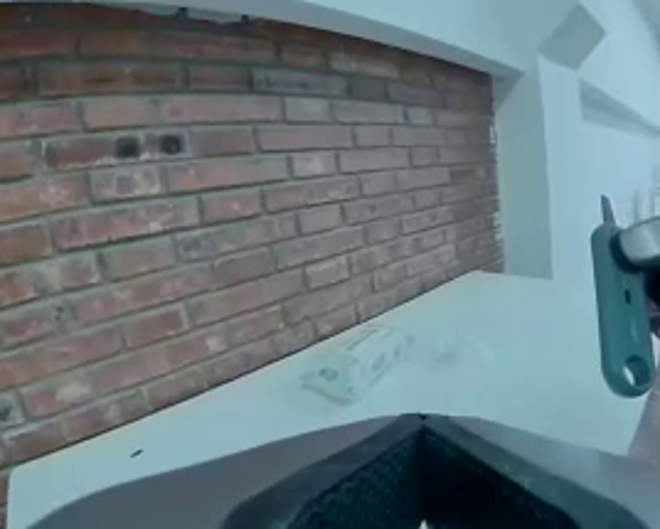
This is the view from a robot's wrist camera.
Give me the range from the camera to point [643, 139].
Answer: About 117.1 inches
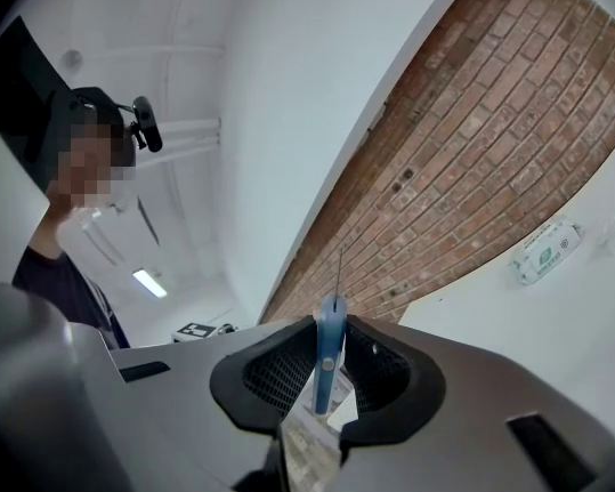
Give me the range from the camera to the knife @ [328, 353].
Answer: About 4.2 inches
